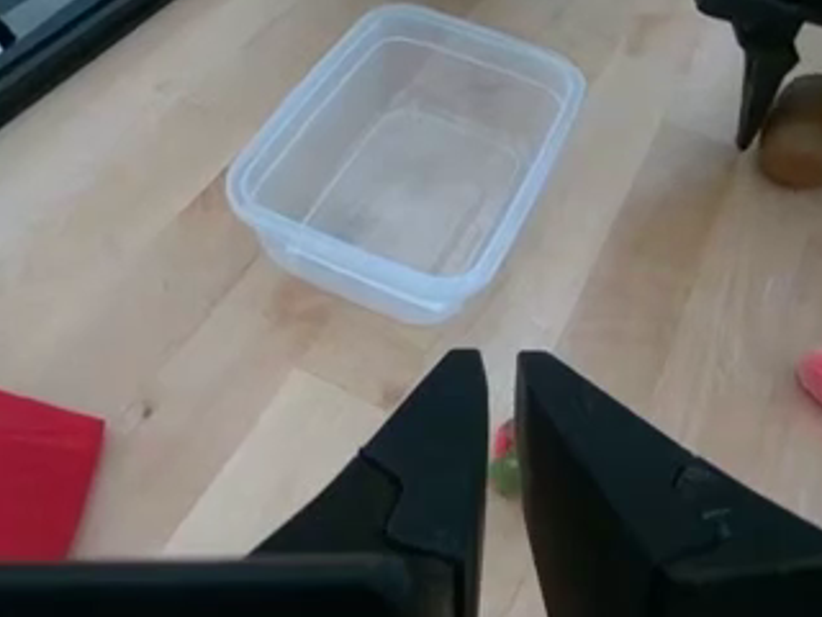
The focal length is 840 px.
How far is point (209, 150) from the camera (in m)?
0.427
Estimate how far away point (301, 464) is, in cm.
32.3
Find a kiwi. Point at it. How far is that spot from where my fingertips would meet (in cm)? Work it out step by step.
Where the fingertips would meet: at (507, 396), depth ~ 11.0 cm
Kiwi: at (815, 122), depth ~ 43.1 cm
Forward = object depth - fingertip depth = 43.1 - 11.0 = 32.1 cm
Right of the fingertips ~ 19.0 cm
Down from the fingertips ~ -8.6 cm
Straight-line distance = sqrt(forward**2 + right**2 + down**2) = sqrt(32.1**2 + 19.0**2 + (-8.6)**2) = 38.3 cm
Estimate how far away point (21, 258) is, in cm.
37.1
